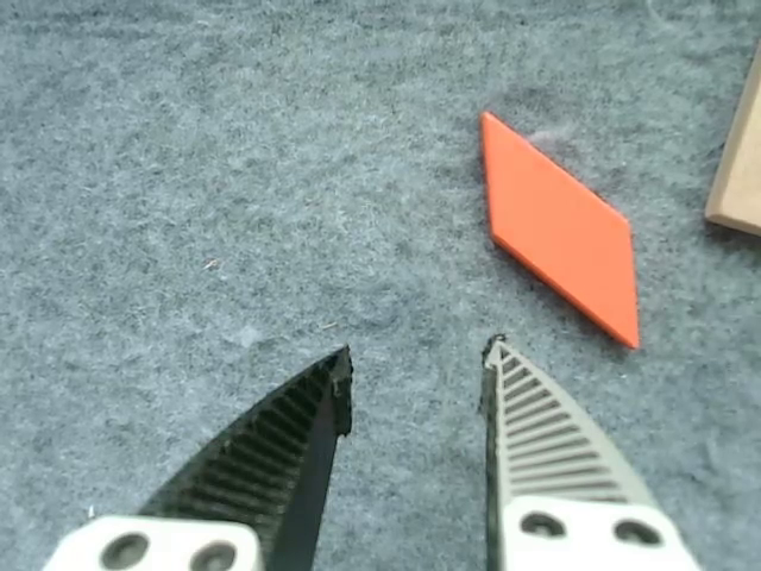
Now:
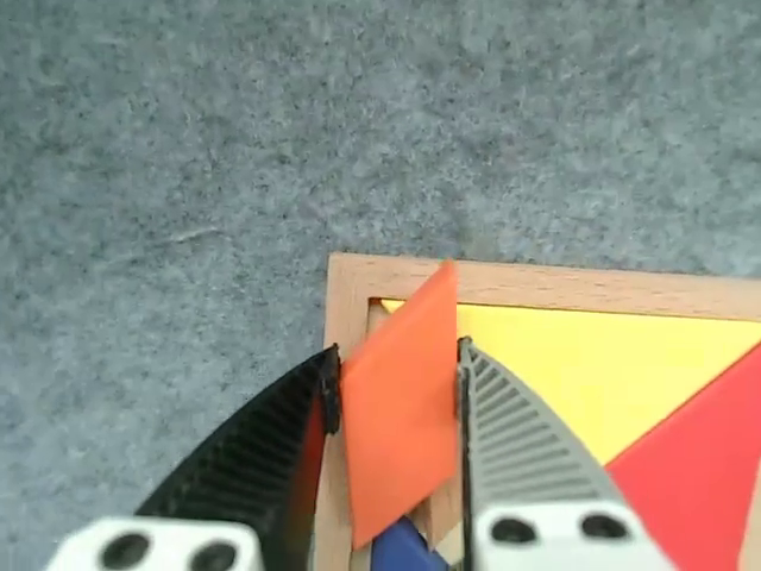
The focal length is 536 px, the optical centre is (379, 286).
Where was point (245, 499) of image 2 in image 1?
on the gripper
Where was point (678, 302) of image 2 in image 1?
out of view
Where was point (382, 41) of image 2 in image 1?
out of view
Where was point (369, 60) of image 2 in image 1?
out of view
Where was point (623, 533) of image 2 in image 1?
on the gripper
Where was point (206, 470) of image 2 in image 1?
on the gripper
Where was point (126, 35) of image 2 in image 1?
out of view
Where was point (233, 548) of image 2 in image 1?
on the gripper
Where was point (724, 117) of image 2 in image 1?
out of view
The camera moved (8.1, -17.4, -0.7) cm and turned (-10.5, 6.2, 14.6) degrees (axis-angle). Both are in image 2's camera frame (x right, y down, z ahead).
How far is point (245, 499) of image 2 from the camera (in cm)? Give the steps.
In image 1: it moves with the camera, so can't triangulate
Depth ≈ 8.4 cm
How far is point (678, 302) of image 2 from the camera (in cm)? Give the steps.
In image 1: out of view, so can't triangulate
Depth ≈ 13.0 cm
